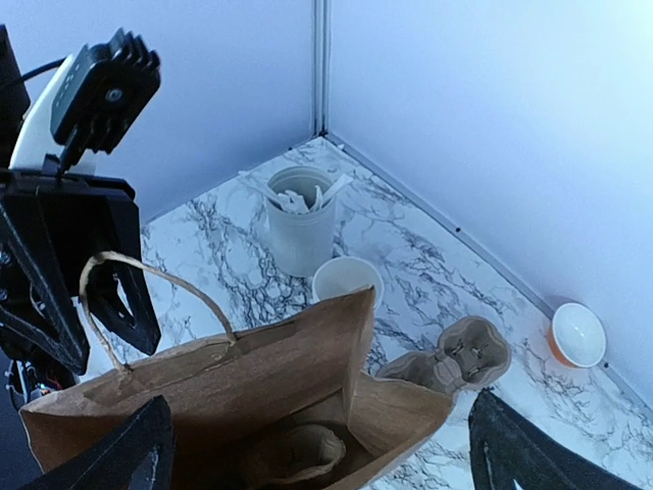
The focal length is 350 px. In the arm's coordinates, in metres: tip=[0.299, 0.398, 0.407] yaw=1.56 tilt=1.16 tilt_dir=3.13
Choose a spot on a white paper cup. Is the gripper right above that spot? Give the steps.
White paper cup: pixel (341, 276)
Going straight down, the gripper lands at: (319, 477)
Gap right in the picture ≈ 0.032 m
Gap up in the picture ≈ 0.254 m
Picture right, in the arm's axes = (cos(yaw), sin(yaw)) = (cos(1.56), sin(1.56)) = (0.011, 1.000)
Picture up, in the arm's axes = (-sin(yaw), cos(yaw)) = (-1.000, 0.011)
Move = gap right × picture right + gap up × picture up = 0.032 × (0.011, 1.000) + 0.254 × (-1.000, 0.011) = (-0.254, 0.035) m
Goal = tip + move = (0.299, 0.398) + (-0.254, 0.035) = (0.045, 0.433) m
Distance to move = √((-0.254)² + 0.035²) = 0.256 m
Lined up (within 0.02 m)? 0.256 ≥ 0.02, so no
